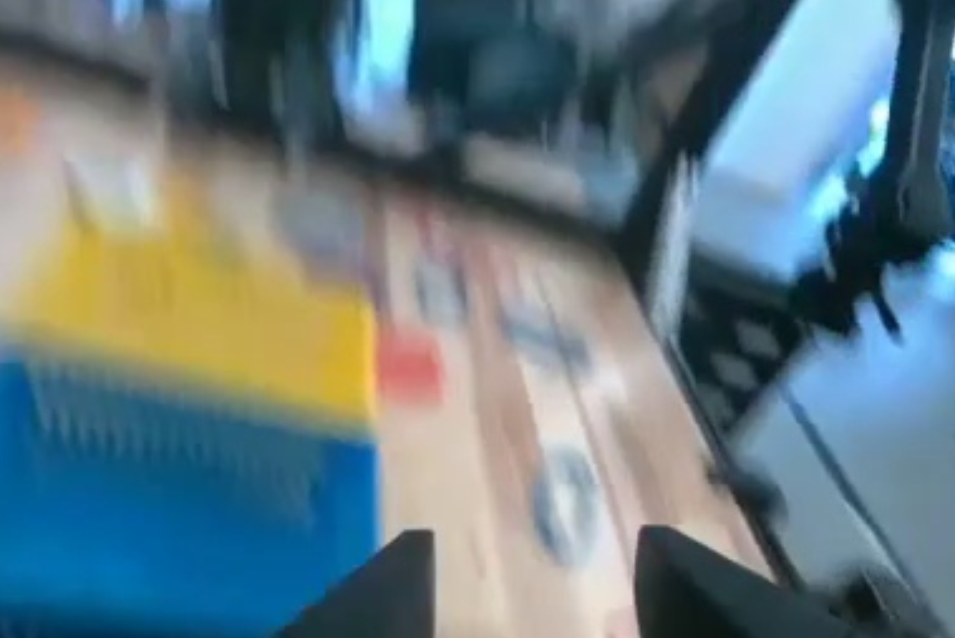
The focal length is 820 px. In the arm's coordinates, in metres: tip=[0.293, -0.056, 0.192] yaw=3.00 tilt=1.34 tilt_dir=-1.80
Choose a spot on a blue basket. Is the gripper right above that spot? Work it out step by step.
Blue basket: pixel (122, 513)
Going straight down, the gripper lands: below the picture
Gap right in the picture ~ -0.096 m
Gap up in the picture ~ 0.179 m
Picture right, in the arm's axes = (cos(yaw), sin(yaw)) = (cos(3.00), sin(3.00)) = (-0.990, 0.141)
Picture up, in the arm's axes = (-sin(yaw), cos(yaw)) = (-0.141, -0.990)
Move = gap right * picture right + gap up * picture up = -0.096 * (-0.990, 0.141) + 0.179 * (-0.141, -0.990) = (0.070, -0.191) m
Goal = tip + move = (0.293, -0.056) + (0.070, -0.191) = (0.363, -0.247) m
Length of the move = sqrt(0.070**2 + (-0.191)**2) = 0.203 m
Lined up (within 0.02 m)? 0.203 >= 0.02, so no
